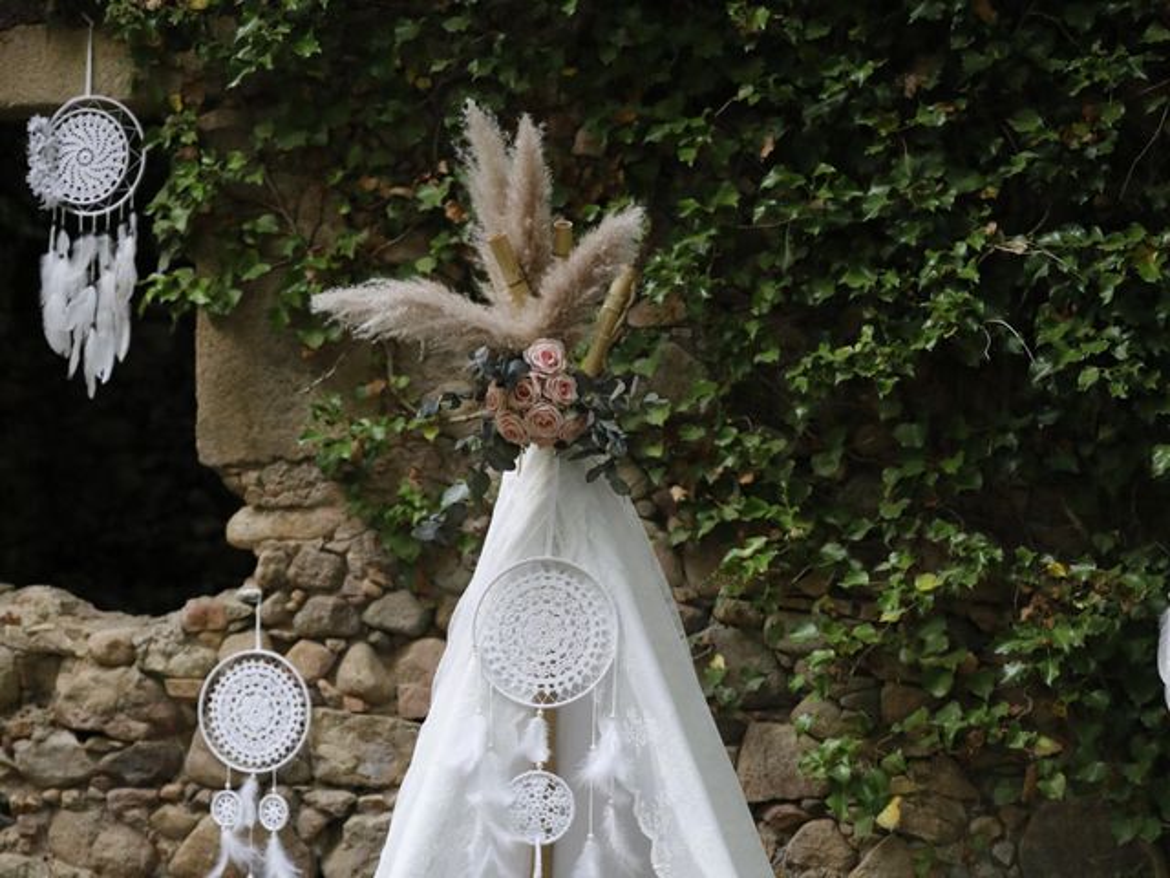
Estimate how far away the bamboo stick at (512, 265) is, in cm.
636.3
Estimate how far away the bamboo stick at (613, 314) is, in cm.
660.2
